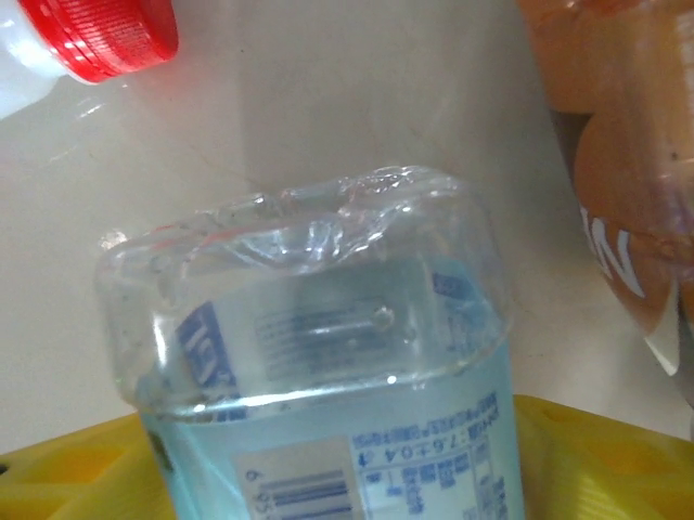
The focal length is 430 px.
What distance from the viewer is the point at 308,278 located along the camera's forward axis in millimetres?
62

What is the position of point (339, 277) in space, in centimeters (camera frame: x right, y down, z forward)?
(-0.1, 0.3, 6.2)

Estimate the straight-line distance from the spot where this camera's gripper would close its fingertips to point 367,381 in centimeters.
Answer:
4.0

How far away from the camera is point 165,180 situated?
9.9 cm

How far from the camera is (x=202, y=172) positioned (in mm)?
99

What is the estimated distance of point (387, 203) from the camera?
0.305 feet

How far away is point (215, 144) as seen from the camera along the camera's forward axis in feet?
0.317

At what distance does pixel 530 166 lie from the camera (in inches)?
3.71

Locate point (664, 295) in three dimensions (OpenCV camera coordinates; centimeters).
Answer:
(4.7, 0.5, 6.3)

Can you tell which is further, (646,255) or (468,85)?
(468,85)

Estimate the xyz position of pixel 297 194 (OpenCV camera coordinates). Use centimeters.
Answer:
(-1.2, -1.5, 9.8)

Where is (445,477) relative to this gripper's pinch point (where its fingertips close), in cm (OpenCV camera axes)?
(1.2, -0.4, -3.3)

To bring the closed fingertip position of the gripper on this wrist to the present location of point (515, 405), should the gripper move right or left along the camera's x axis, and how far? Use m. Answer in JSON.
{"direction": "right", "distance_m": 0.031}

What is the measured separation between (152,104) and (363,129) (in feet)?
0.157

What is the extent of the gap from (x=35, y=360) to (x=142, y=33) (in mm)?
93

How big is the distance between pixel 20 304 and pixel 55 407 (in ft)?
0.102

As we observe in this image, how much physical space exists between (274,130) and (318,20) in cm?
2.4

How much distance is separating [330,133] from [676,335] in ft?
0.244

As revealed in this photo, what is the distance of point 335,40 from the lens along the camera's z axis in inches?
3.52

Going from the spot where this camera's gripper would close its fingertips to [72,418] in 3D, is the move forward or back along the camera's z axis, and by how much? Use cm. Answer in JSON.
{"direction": "forward", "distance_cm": 2.6}

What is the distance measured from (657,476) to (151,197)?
0.109 m

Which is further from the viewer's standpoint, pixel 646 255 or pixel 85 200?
pixel 85 200

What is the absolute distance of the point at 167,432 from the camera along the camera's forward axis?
6.4 centimetres

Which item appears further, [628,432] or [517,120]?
[517,120]

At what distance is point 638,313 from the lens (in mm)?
73
